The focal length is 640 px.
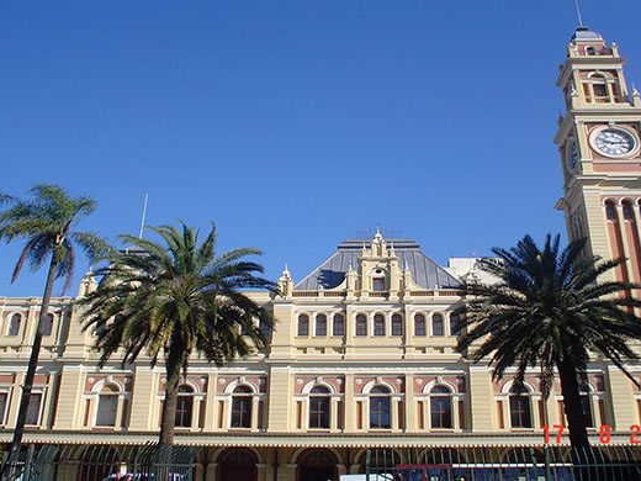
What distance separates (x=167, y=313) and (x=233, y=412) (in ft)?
52.2

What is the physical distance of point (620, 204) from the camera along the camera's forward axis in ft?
136

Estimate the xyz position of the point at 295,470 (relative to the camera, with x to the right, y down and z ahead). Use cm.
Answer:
(-143, 1300, 3640)

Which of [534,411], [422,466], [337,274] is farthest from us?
[337,274]

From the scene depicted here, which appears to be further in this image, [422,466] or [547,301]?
[547,301]

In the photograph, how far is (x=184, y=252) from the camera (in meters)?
26.1

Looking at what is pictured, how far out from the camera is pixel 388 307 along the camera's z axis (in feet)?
129

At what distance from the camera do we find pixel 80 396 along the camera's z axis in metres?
38.8

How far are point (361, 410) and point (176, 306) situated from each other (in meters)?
17.0

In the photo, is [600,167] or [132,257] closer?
[132,257]

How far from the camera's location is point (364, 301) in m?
39.5

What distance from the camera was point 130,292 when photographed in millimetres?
26514

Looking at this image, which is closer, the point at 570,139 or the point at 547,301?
the point at 547,301

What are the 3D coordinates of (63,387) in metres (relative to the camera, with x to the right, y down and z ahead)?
(-15.36, 8.81, 38.74)

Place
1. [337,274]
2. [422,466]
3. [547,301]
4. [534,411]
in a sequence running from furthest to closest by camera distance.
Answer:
[337,274] → [534,411] → [547,301] → [422,466]

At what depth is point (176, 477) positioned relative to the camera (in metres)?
29.6

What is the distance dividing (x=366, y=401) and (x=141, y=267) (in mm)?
17208

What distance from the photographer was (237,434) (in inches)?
1421

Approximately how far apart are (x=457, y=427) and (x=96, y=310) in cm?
2111

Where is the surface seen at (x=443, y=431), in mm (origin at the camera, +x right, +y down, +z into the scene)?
(6856, 10651, 35854)

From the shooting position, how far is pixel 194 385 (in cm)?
3851

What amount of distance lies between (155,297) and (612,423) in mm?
26004

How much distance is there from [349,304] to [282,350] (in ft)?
16.2
